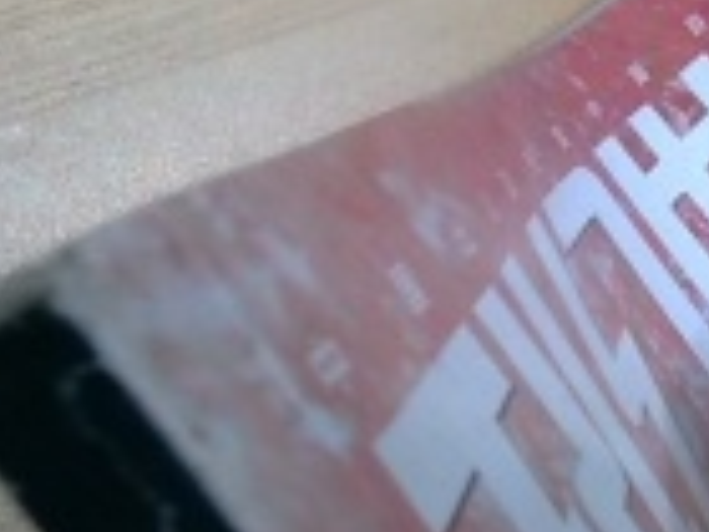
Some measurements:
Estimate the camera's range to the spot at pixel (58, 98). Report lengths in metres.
Somewhere near 0.12 metres.
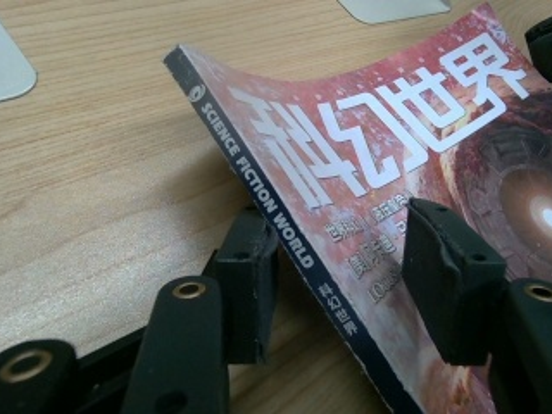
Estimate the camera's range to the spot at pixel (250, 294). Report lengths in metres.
Somewhere near 0.07 metres.
